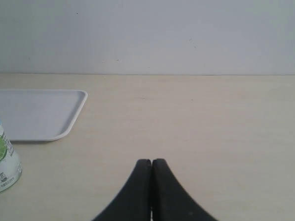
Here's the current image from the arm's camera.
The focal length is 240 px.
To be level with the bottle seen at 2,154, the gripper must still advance 19.0 centimeters.
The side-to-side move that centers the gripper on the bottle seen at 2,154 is 19.5 centimeters left.
